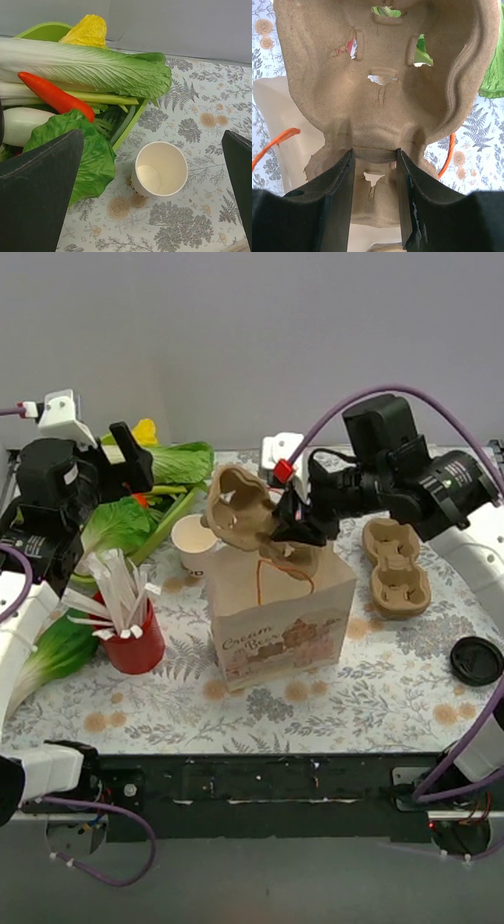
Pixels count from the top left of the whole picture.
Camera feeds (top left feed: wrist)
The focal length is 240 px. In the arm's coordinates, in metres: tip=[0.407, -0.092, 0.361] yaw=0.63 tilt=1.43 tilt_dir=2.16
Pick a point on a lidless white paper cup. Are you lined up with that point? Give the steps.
Lidless white paper cup: at (160, 169)
Going straight down, the gripper lands at: (96, 211)
Error right in the picture ≈ 0.109 m
Error up in the picture ≈ 0.080 m
Picture right, in the arm's axes = (cos(yaw), sin(yaw)) = (cos(0.63), sin(0.63)) = (0.808, 0.589)
Picture up, in the arm's axes = (-sin(yaw), cos(yaw)) = (-0.589, 0.808)
Move = error right × picture right + error up × picture up = 0.109 × (0.808, 0.589) + 0.080 × (-0.589, 0.808) = (0.041, 0.129) m
Target = tip + move = (0.407, -0.092) + (0.041, 0.129) = (0.448, 0.037) m
Distance to move = √(0.041² + 0.129²) = 0.135 m
Lined up (within 0.02 m)? 0.135 ≥ 0.02, so no
